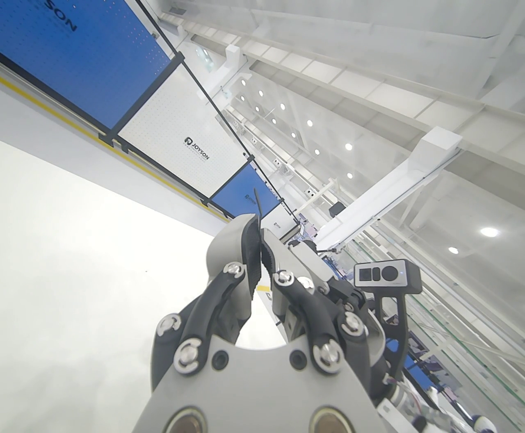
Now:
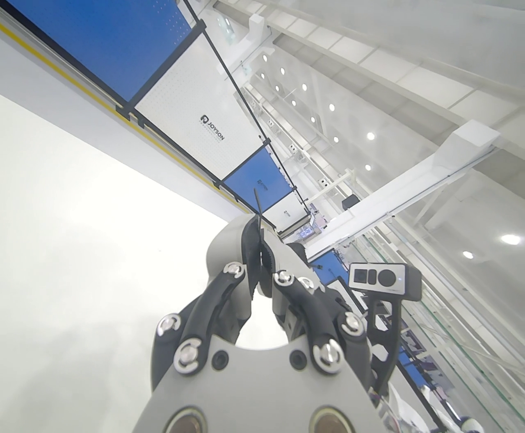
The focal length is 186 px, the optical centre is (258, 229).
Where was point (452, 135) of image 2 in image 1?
[421, 141]
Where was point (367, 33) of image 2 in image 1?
[334, 55]
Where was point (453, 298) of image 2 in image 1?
[446, 294]
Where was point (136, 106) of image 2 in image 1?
[119, 133]
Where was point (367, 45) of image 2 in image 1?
[335, 67]
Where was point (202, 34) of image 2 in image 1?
[181, 64]
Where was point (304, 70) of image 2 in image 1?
[280, 91]
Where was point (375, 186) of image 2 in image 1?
[358, 192]
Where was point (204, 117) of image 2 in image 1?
[188, 139]
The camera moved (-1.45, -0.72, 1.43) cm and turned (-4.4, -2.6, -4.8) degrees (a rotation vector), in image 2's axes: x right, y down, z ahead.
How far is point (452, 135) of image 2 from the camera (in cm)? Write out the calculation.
Same point in image 1: (421, 141)
Lens distortion: too large to triangulate
Depth ≈ 209.6 cm
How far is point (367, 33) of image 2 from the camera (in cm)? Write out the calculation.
Same point in image 1: (334, 55)
Lens distortion: too large to triangulate
Depth ≈ 306.2 cm
